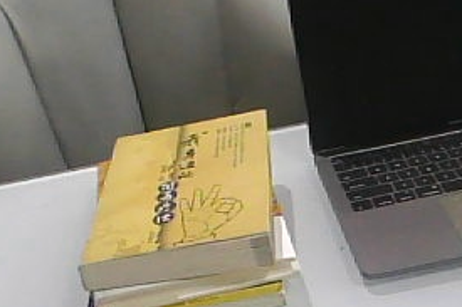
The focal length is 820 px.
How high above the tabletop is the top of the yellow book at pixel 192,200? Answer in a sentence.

It reaches 6.9 cm.

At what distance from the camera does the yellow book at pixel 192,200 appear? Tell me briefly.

Close to 65.3 cm.

